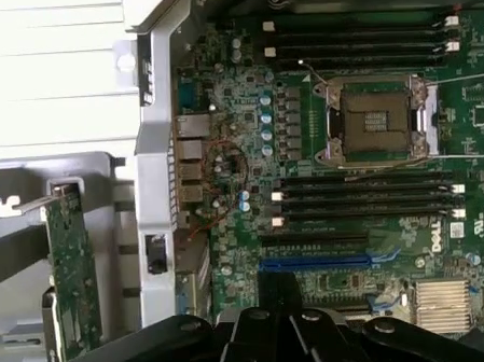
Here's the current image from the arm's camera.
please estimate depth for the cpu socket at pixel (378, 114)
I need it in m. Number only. 0.36
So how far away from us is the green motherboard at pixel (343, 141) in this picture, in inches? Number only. 14
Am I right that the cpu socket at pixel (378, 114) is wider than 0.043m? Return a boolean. true
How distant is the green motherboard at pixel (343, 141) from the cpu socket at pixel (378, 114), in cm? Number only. 4
